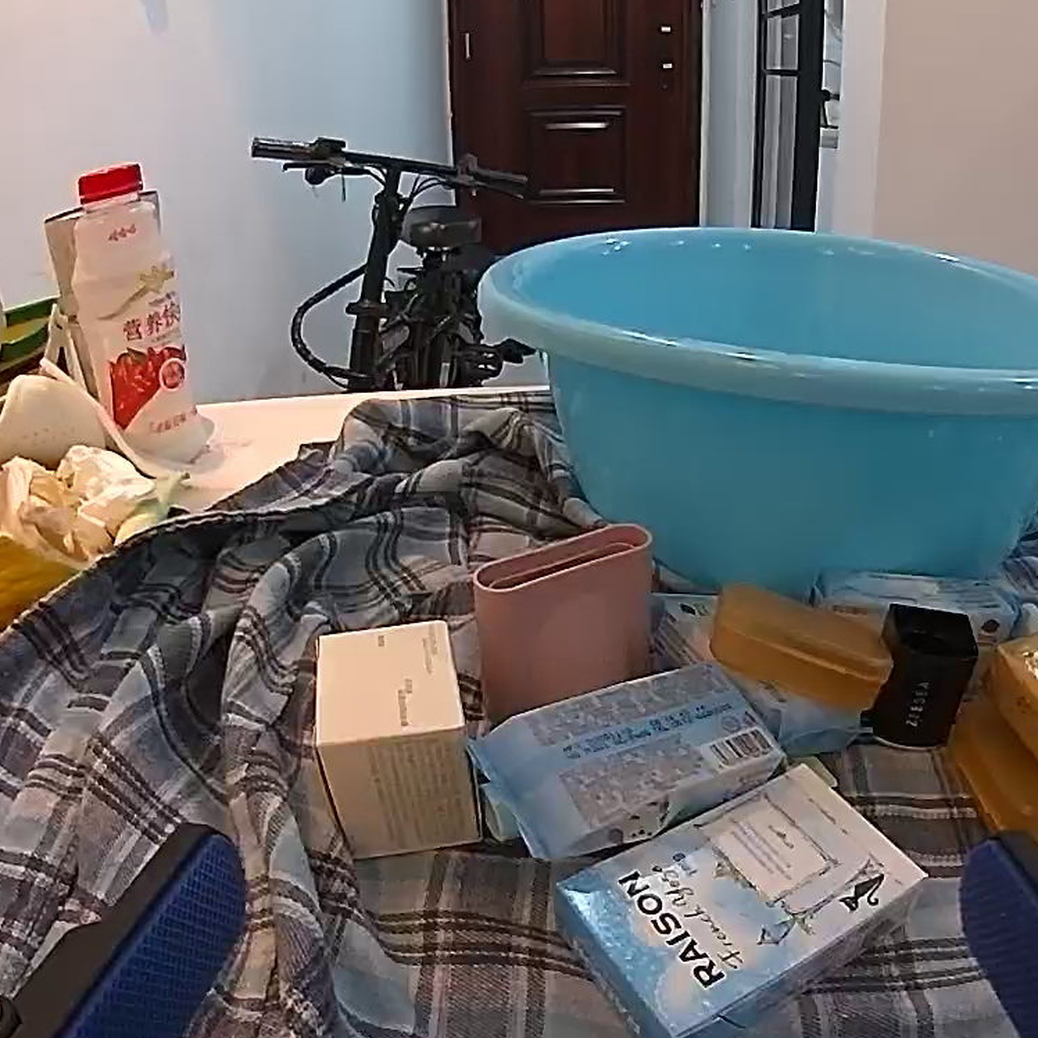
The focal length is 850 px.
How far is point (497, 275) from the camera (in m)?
0.36
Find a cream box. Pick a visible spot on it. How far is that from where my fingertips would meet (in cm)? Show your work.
Where the fingertips would meet: pixel (594, 808), depth ≈ 13.1 cm
Cream box: pixel (394, 736), depth ≈ 22.0 cm
Forward = object depth − fingertip depth = 22.0 − 13.1 = 8.9 cm
Right of the fingertips ≈ -5.3 cm
Down from the fingertips ≈ 0.5 cm
Total distance = √(forward² + right² + down²) = √(8.9² + (-5.3)² + 0.5²) = 10.4 cm
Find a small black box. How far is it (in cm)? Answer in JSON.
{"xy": [922, 673], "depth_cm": 26.5}
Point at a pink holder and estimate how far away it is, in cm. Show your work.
Location: (564, 618)
Opposite edges: (478, 649), (650, 594)
Size in pixels = √((650 − 478)² + (649 − 594)²) = 181 px
Physical size ≈ 6.0 cm
Depth = focal length × physical size / size in pixels = 850 × 6.0 / 181 = 28.2 cm
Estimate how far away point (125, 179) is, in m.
0.39
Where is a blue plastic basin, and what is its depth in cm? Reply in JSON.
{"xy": [811, 437], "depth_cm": 26.7}
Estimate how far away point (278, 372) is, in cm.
176.9
